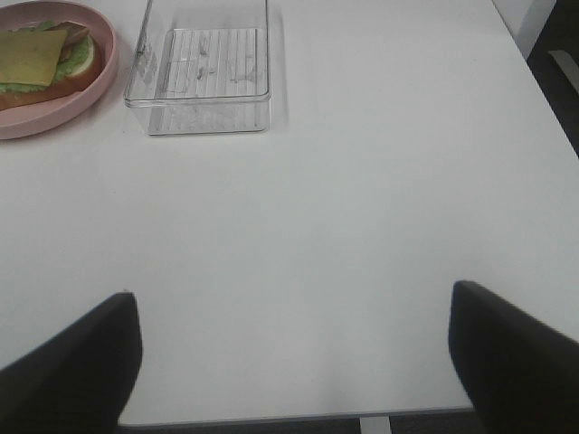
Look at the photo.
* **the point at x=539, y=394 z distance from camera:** 0.083 m.
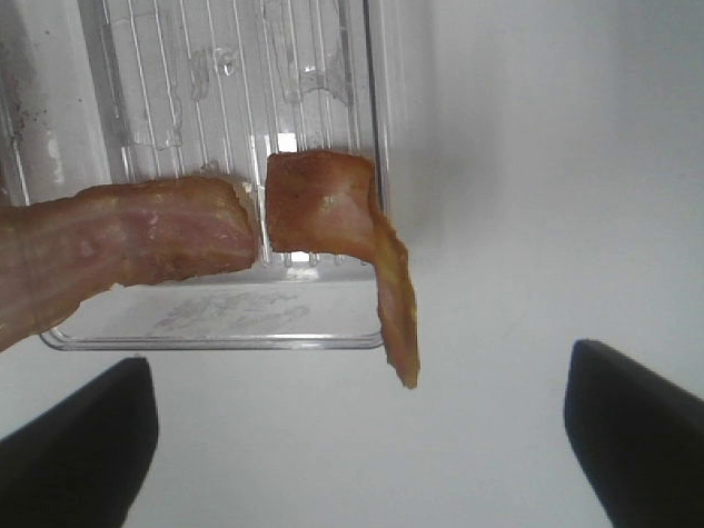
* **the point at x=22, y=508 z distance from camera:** 0.076 m.
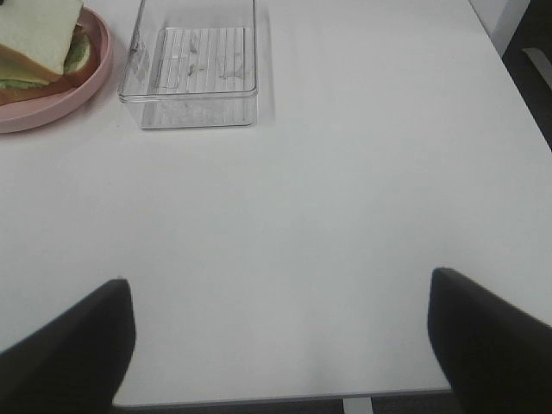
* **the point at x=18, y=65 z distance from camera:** 0.452 m.
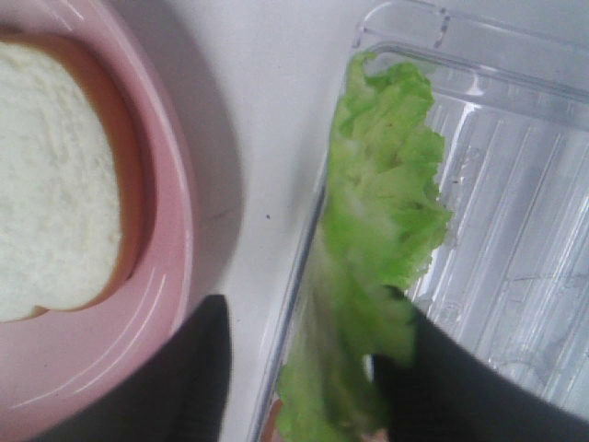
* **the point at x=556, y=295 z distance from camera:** 0.177 m.
